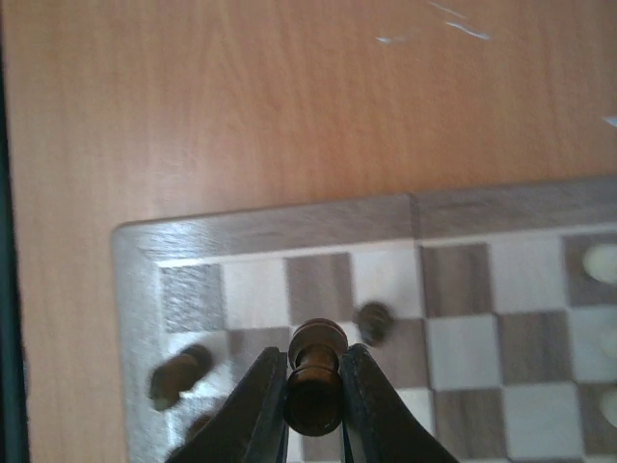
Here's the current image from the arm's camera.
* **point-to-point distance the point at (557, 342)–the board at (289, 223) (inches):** 4.9
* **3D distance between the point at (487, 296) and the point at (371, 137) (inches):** 3.7
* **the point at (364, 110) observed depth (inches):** 7.6
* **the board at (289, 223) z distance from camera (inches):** 6.7
